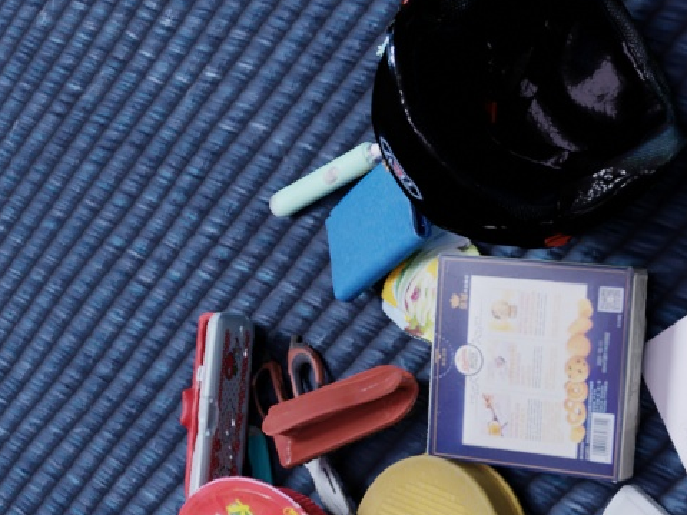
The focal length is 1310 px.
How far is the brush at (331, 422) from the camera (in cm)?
122.1
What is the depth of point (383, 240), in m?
1.209
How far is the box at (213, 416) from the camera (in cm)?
131.8
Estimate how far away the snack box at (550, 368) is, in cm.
112.5
